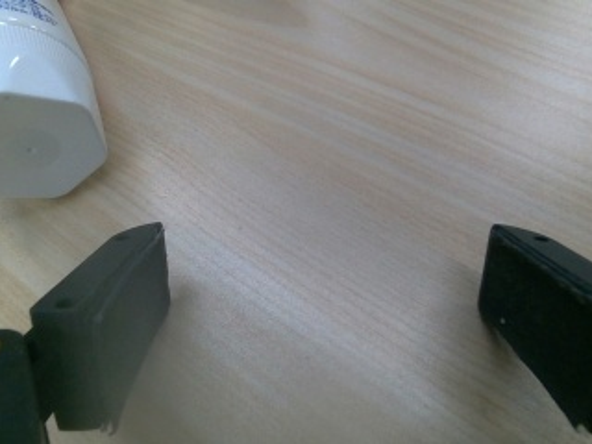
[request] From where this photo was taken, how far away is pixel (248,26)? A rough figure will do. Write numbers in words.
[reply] Sixteen centimetres.
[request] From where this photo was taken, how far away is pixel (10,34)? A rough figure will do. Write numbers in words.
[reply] Nine centimetres.
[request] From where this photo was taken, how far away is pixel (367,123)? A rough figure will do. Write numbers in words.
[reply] Thirteen centimetres.
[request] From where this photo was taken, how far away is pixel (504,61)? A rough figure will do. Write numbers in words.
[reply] Fifteen centimetres.
